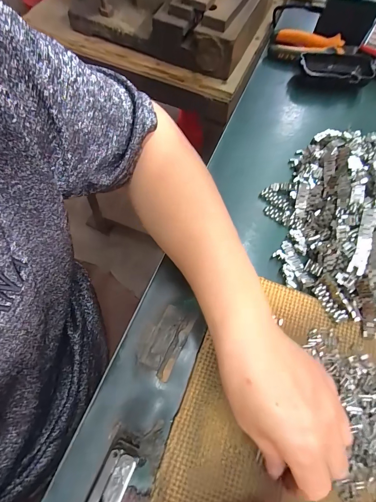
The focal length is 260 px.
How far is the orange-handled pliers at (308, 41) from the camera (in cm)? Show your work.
Edges: (272, 38), (345, 46)
Actual size across the line of sight ≈ 11.8 cm
Size in pixels = sqrt((345 - 272)^2 + (46 - 38)^2) = 73 px
Depth = focal length * actual size / size in pixels = 260 * 11.8 / 73 = 42.0 cm
